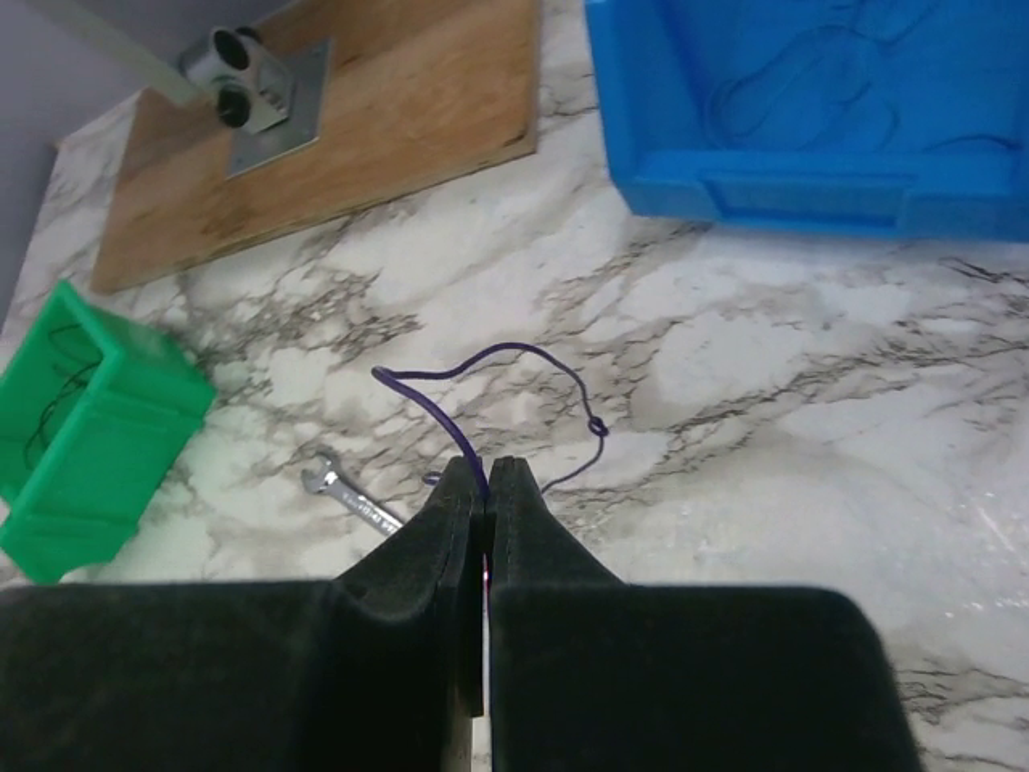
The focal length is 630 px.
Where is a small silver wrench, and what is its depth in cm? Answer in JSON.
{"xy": [327, 481], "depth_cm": 36.4}
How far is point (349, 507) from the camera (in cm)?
35.2
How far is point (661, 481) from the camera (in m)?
0.275
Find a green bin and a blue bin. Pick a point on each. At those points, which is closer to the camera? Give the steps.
Green bin: at (105, 401), depth ≈ 38.0 cm
Blue bin: at (824, 116), depth ≈ 28.2 cm
Comparison: 28.2 < 38.0
Answer: blue bin
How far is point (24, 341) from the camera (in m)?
0.434
